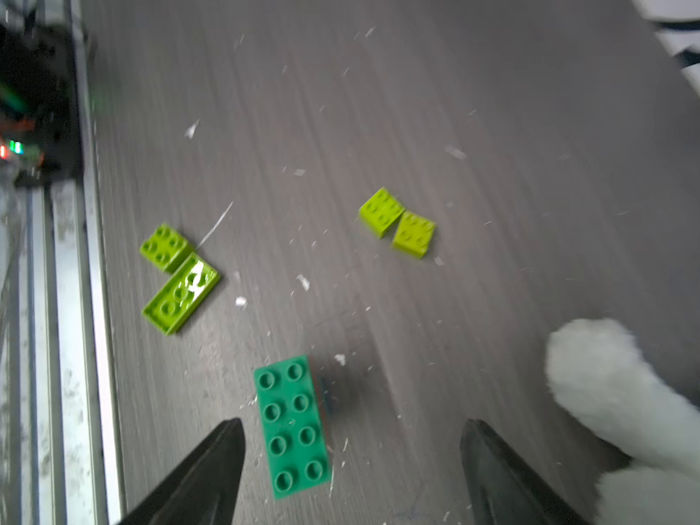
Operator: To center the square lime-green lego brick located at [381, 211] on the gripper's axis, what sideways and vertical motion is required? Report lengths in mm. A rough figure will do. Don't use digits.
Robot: right by nineteen millimetres / up by five millimetres
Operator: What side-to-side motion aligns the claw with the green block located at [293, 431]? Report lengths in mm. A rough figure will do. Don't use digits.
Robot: left by thirty-seven millimetres
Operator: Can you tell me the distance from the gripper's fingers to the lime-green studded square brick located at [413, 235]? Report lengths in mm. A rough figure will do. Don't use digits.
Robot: two hundred five millimetres
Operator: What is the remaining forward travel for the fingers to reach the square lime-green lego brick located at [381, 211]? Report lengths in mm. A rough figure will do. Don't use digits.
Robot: two hundred thirteen millimetres
